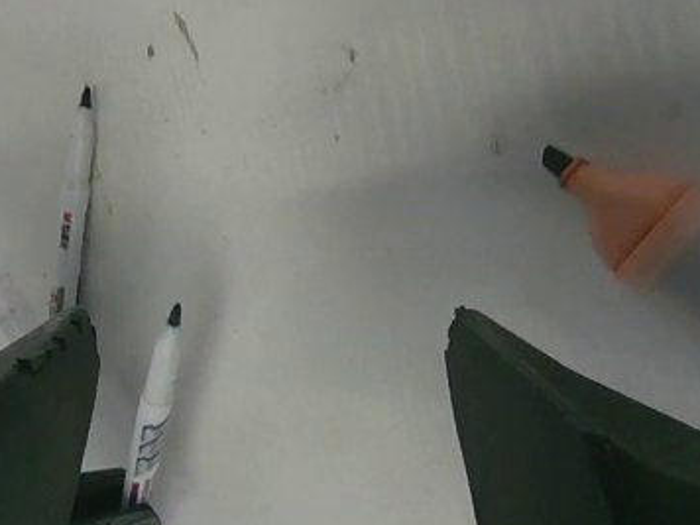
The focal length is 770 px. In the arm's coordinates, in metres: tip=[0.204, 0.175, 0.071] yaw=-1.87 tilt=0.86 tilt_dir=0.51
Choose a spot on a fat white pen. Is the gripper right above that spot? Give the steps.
Fat white pen: pixel (73, 203)
Spot straight below the gripper: (415, 254)
Error right in the image ≈ -0.129 m
Error up in the image ≈ -0.009 m, ignoring height (the point only appears above the landing spot because of the viewpoint)
Image right, in the arm's axes = (cos(yaw), sin(yaw)) = (cos(-1.87), sin(-1.87)) = (-0.295, -0.956)
Image up, in the arm's axes = (-sin(yaw), cos(yaw)) = (0.956, -0.295)
Move = error right * image right + error up * image up = -0.129 * (-0.295, -0.956) + (-0.009) * (0.956, -0.295) = (0.029, 0.126) m
Target = tip + move = (0.204, 0.175) + (0.029, 0.126) = (0.233, 0.301) m
Distance to move = sqrt(0.029^2 + 0.126^2) = 0.129 m
Lined up (within 0.02 m)? 0.129 >= 0.02, so no
